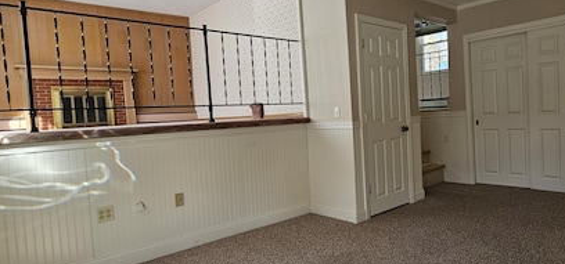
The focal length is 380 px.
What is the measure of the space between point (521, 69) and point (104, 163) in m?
4.37

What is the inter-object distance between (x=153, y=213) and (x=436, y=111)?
3.74 metres

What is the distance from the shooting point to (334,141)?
372cm

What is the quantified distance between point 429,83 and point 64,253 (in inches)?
240

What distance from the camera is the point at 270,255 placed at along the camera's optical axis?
292cm

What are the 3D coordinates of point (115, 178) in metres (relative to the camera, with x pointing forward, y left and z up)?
(2.98, 1.18, -0.34)

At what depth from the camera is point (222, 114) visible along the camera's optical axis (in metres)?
7.13

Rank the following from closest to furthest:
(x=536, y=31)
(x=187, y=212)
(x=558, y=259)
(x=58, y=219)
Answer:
(x=558, y=259), (x=58, y=219), (x=187, y=212), (x=536, y=31)

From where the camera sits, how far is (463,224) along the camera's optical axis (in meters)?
3.16

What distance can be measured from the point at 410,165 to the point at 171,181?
2.42 metres

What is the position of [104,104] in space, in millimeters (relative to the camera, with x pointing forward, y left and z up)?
(7753, 3272, 534)

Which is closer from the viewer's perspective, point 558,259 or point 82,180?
point 558,259

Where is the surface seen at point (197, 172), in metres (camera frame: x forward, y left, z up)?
(3.34, 0.69, -0.33)

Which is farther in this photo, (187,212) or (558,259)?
(187,212)

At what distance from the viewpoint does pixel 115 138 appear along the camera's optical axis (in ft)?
9.72

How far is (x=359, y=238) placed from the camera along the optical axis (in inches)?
122

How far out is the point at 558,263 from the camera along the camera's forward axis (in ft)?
7.27

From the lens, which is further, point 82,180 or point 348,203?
point 348,203

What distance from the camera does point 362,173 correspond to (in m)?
3.57

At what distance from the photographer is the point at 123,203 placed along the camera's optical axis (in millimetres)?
3025

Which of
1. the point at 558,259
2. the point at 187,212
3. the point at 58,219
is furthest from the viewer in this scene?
the point at 187,212

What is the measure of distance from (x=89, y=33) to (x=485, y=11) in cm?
666

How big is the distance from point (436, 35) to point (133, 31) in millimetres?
5802
